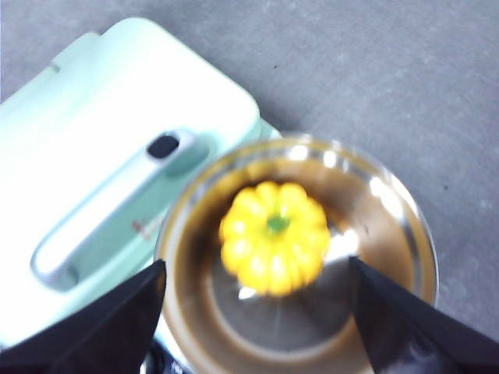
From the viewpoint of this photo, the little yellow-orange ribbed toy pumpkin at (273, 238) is 23.3 cm away.
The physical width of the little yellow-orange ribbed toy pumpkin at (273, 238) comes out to 7.7 cm.
